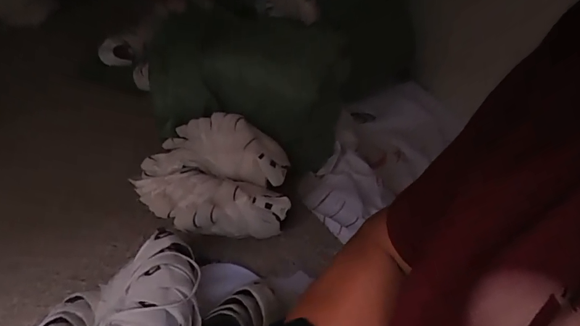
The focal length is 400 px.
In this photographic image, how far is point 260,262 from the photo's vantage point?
100.8 cm

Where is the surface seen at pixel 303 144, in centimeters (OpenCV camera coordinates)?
(4.0, -5.2, 114.5)

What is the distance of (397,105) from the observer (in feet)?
4.489

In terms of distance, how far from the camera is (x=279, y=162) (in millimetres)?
1044

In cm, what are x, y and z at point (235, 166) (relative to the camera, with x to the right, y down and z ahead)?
(-14.7, 0.9, 108.3)

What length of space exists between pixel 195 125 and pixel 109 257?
0.424 metres

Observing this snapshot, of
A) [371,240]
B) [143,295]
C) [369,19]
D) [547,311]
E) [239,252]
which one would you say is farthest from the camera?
[369,19]

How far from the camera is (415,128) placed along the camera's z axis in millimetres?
1380

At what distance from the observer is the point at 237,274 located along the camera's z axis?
0.989 metres

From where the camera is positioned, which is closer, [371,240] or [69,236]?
[371,240]

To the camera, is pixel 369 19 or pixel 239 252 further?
pixel 369 19

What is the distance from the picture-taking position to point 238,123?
100.6 cm

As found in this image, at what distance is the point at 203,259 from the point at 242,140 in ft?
1.081

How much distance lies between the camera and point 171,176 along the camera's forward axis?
1.068 m

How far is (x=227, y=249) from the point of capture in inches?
41.28

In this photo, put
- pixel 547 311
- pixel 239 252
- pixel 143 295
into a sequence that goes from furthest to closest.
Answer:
pixel 239 252 → pixel 143 295 → pixel 547 311

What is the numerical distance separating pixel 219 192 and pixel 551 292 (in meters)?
0.866

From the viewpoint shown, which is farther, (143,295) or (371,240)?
(143,295)

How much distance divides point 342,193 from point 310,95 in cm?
27.8

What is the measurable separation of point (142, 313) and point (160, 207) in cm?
36.9

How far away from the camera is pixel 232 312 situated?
0.804 metres

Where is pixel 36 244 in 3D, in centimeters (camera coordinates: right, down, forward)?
(-72.4, 23.2, 114.7)

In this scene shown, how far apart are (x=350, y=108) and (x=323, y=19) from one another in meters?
0.304
